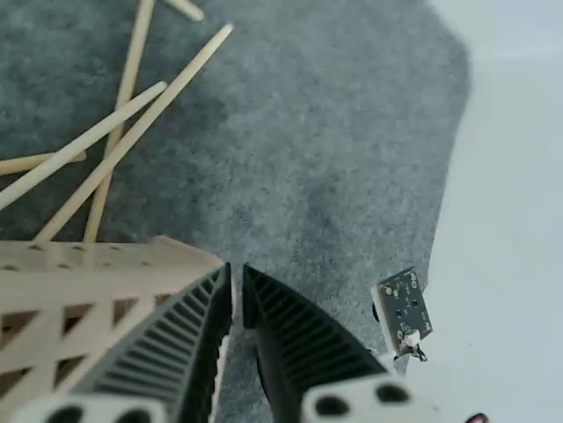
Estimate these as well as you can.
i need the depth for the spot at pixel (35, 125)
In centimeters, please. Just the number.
18.0
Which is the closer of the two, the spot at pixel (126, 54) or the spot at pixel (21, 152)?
spot at pixel (21, 152)
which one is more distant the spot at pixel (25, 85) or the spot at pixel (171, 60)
spot at pixel (171, 60)
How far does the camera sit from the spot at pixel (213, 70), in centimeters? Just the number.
23.0
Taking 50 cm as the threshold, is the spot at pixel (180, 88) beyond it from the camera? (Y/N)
N.
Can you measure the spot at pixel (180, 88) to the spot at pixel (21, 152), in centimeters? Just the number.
8.3
